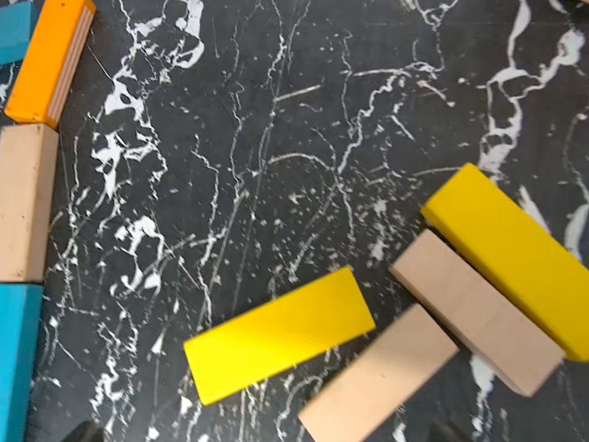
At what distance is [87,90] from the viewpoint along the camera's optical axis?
9.38 inches

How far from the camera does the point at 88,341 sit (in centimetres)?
20.2

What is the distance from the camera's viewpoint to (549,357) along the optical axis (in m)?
0.171

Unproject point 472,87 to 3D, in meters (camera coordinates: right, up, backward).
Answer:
(0.098, 0.069, -0.217)

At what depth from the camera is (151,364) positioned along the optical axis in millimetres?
197

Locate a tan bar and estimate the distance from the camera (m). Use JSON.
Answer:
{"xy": [18, 203], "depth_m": 0.207}

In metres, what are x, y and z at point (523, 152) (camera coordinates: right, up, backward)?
(0.119, 0.033, -0.207)

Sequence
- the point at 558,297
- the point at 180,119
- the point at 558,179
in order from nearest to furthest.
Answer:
the point at 558,297, the point at 558,179, the point at 180,119

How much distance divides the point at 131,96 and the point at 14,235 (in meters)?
0.104

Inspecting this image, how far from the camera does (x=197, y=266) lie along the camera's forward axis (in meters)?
0.206

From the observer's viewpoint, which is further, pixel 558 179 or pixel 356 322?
pixel 558 179

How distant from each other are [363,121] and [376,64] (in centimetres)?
3.5

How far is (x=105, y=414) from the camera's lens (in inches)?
7.59

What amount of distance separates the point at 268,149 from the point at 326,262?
0.228 ft

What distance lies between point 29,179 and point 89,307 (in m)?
0.080

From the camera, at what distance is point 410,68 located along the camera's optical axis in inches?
8.77

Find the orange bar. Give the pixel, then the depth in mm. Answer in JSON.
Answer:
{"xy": [50, 56], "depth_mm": 229}

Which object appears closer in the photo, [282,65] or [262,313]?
[262,313]

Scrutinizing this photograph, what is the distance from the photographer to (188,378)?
194 millimetres
